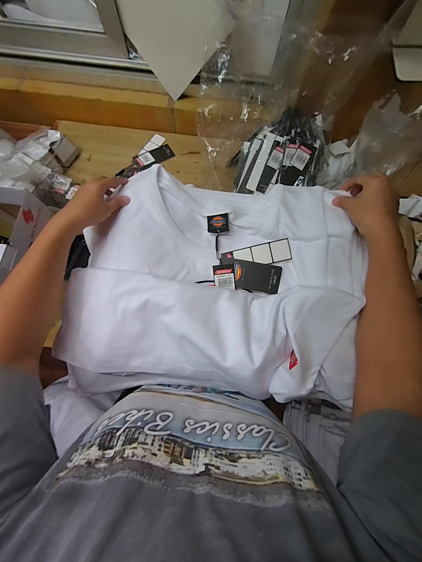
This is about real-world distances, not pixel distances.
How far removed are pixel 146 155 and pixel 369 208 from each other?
1.806ft

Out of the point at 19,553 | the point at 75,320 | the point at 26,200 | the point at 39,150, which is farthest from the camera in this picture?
the point at 39,150

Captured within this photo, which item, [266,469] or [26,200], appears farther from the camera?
[26,200]

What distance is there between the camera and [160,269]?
34.8 cm

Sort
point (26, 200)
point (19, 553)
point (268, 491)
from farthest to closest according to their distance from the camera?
point (26, 200) > point (268, 491) > point (19, 553)

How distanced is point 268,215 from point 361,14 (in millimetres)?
366

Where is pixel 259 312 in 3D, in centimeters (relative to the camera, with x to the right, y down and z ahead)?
(8.0, 5.1, 34.3)

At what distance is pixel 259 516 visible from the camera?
16.3cm

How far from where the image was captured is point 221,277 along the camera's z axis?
36.9 centimetres

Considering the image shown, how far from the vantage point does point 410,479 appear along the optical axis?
0.174 m

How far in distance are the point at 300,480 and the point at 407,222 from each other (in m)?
0.481

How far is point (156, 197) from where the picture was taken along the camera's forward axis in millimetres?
360

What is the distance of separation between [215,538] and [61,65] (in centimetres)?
88.5

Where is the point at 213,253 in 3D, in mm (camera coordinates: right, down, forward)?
(4, -49, 376)

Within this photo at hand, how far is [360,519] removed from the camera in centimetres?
17.1

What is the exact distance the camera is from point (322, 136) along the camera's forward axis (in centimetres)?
47.7

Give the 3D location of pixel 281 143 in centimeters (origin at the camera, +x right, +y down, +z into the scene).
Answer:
(15.5, -30.1, 45.6)

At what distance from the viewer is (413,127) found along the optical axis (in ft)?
1.255

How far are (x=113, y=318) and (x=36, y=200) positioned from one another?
31.1 cm

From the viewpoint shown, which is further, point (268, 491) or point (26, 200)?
point (26, 200)

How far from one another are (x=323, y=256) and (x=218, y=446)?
30.4cm

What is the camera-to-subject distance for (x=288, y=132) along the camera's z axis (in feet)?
1.557

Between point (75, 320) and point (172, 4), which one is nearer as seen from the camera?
point (75, 320)
